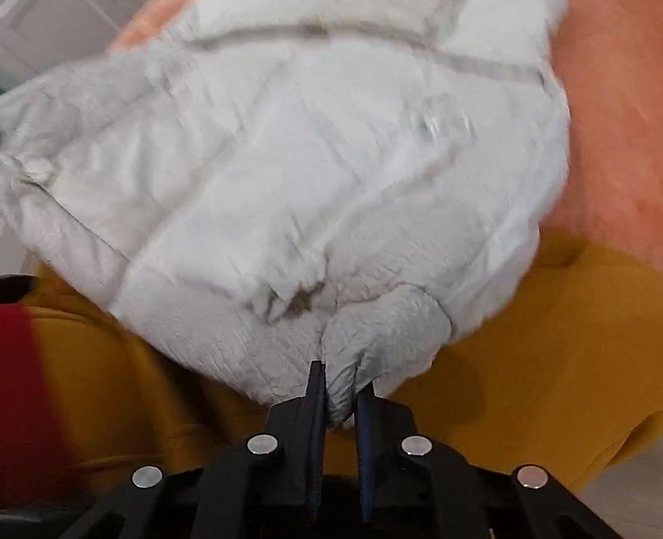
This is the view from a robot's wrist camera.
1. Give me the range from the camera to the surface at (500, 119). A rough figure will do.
211mm, roughly.
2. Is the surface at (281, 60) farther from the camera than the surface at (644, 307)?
Yes.
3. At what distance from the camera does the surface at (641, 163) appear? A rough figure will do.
Roughly 237mm from the viewpoint.
